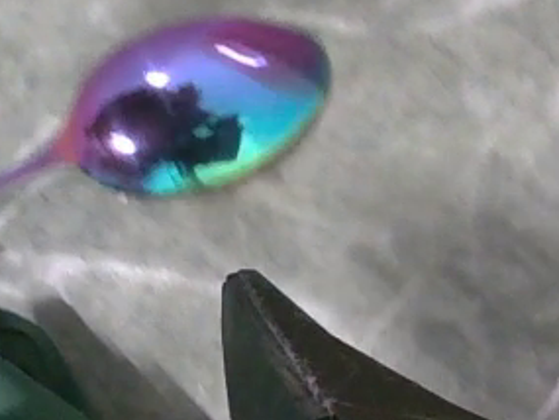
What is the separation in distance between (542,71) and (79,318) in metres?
0.14

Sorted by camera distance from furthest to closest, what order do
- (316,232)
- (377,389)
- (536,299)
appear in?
(316,232) → (536,299) → (377,389)

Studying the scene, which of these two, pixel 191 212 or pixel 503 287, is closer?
pixel 503 287

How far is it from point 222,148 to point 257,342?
10.9 centimetres

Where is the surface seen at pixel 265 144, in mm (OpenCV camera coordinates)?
(-4, -16, 210)

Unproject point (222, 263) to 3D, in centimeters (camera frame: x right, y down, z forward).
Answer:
(-1.5, 1.4, 22.0)

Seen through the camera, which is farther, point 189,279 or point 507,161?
point 189,279

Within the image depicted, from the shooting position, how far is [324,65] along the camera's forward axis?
212 mm

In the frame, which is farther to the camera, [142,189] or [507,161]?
[142,189]

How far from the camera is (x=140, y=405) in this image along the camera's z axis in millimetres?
227

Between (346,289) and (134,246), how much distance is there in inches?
2.43

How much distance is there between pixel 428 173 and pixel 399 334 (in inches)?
1.44

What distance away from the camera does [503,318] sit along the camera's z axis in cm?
19.1

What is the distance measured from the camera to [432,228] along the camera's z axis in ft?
0.65

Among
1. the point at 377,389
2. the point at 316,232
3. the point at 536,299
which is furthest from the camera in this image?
the point at 316,232

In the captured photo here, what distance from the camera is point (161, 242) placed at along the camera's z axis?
0.750 ft

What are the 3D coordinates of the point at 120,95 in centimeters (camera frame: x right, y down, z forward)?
(-4.1, -3.0, 21.6)

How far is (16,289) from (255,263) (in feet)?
0.27

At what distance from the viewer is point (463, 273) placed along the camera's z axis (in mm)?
195

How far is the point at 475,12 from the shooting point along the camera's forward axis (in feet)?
0.65

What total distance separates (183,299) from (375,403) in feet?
0.47

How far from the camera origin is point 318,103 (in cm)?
21.1

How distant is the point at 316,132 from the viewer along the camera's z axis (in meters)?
0.21
